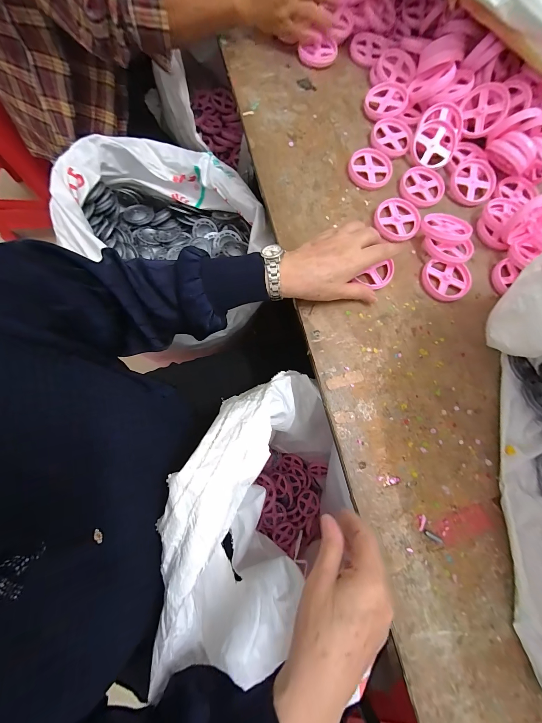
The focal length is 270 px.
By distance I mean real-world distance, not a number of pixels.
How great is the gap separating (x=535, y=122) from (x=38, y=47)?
80.2cm

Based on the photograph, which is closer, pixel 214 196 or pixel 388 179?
pixel 388 179

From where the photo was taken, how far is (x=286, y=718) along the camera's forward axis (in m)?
0.186

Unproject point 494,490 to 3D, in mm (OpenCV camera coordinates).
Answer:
(264, 152, 319)

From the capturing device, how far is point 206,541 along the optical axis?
0.238 meters

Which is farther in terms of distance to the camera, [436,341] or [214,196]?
[214,196]

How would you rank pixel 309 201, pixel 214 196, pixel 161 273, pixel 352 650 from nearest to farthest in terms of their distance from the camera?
pixel 352 650 → pixel 161 273 → pixel 309 201 → pixel 214 196

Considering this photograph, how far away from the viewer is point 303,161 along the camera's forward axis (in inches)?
15.97

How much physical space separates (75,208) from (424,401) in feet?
2.028

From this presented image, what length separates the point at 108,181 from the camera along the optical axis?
1.765 ft

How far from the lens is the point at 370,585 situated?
222 mm

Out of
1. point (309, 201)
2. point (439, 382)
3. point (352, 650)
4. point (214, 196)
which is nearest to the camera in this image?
point (352, 650)

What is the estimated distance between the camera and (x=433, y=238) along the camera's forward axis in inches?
14.80

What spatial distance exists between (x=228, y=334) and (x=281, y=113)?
0.359 meters

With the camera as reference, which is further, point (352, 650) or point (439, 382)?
point (439, 382)

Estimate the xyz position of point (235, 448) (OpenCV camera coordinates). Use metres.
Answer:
(-0.036, 0.090, 0.281)

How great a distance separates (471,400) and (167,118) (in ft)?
2.591

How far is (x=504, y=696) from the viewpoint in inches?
10.67

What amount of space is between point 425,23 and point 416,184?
0.330m

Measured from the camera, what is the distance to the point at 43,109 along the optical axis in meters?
0.522

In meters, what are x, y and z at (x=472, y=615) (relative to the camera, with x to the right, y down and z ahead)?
(0.212, 0.268, 0.285)

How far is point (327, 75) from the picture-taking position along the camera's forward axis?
0.459 metres

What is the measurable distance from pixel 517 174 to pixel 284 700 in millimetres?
676
